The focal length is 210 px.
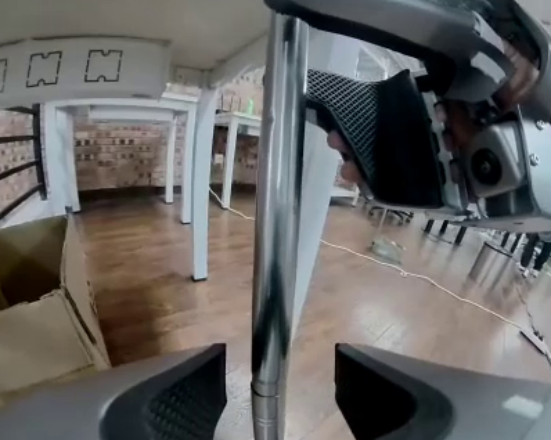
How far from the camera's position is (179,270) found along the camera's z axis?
0.764 metres

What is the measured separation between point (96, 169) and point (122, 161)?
0.209 m

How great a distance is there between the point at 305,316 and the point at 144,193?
1626 millimetres

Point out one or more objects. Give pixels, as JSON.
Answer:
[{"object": "open cardboard box", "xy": [14, 299]}, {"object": "pole", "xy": [276, 219]}]

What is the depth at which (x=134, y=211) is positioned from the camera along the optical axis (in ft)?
4.167

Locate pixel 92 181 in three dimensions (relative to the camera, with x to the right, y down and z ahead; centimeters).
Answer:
(-137.8, -33.2, 129.3)

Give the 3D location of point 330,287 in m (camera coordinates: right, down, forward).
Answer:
(0.232, 0.280, 0.829)

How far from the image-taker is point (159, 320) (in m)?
0.518

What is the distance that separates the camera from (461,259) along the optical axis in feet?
4.810

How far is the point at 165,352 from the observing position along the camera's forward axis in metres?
0.426

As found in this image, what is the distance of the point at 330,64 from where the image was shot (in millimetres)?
209

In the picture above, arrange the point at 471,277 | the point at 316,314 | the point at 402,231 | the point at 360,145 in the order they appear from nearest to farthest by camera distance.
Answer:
the point at 360,145 < the point at 316,314 < the point at 471,277 < the point at 402,231

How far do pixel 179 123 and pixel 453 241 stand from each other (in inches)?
119.82

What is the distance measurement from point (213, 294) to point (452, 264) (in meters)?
1.712

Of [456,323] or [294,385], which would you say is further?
[456,323]

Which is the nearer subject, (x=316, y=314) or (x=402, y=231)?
(x=316, y=314)

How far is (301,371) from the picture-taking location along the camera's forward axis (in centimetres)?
44.4

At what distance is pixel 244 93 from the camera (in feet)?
6.040
